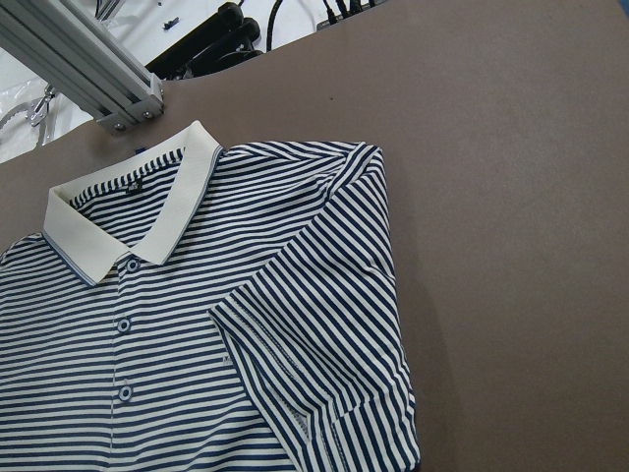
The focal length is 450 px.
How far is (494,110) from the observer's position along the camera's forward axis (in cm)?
31.4

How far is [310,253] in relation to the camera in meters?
0.307

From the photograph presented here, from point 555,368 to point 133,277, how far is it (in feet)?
0.986

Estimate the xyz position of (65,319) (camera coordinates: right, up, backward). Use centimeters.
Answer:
(-20.8, -7.0, -37.8)

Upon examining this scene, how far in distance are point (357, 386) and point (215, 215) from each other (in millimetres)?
175

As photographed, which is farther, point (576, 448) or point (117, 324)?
point (117, 324)

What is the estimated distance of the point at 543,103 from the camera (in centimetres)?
30.3

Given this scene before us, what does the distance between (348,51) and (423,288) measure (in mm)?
213

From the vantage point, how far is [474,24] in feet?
1.136

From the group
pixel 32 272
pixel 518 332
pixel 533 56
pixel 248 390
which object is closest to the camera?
pixel 518 332

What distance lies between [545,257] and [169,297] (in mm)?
262

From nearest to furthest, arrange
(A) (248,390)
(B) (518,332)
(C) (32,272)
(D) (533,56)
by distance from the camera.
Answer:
(B) (518,332)
(A) (248,390)
(D) (533,56)
(C) (32,272)

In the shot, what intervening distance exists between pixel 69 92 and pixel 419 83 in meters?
0.293

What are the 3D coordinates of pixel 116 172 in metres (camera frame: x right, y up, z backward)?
(-0.181, 0.056, -0.414)

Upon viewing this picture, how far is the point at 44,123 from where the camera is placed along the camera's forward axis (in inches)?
26.12

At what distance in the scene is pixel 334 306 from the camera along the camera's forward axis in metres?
0.285

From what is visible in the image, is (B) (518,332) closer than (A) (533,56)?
Yes

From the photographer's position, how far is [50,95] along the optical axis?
66.2 cm

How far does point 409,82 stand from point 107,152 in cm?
28.8

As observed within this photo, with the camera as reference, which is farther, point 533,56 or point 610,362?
point 533,56

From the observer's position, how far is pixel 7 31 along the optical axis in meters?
0.332

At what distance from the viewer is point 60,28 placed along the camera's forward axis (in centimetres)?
33.5

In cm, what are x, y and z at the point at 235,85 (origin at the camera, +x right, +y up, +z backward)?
(-7.3, 13.5, -41.2)
